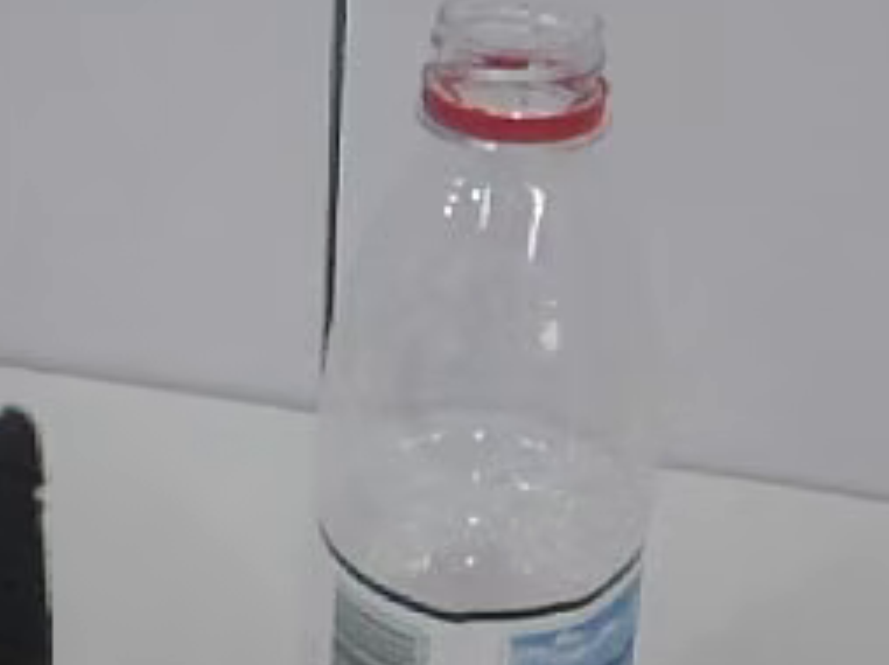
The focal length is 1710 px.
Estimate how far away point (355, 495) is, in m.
0.306
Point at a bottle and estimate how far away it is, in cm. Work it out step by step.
Location: (488, 481)
Edges: (319, 506), (648, 514)
Apparent span = √((648 − 319)² + (514 − 506)²) = 329 px
Actual span ≈ 5.9 cm
Distance from the camera = focal length × actual span / apparent span = 1710 × 5.9 / 329 = 30.7 cm
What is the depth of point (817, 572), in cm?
50.3
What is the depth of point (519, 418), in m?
0.295
